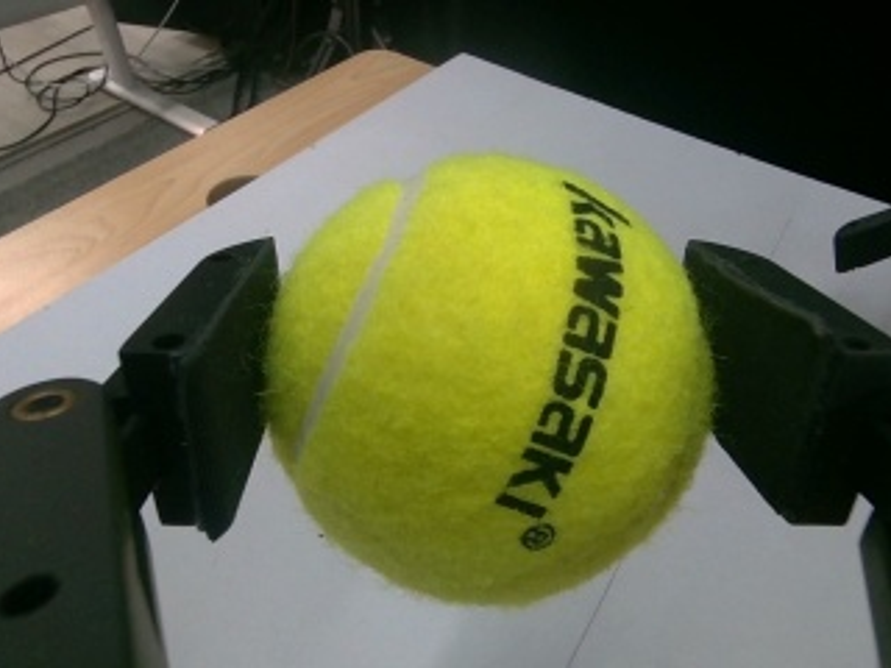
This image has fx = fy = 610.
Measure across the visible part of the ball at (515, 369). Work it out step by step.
True span ≈ 6.5 cm
Edge pixels: (282, 457), (696, 302)
Span in the image = √((696 - 282)² + (457 - 302)²) = 442 px
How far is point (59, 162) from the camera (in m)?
1.528
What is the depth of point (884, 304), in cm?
34.8
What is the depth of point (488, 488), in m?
0.078
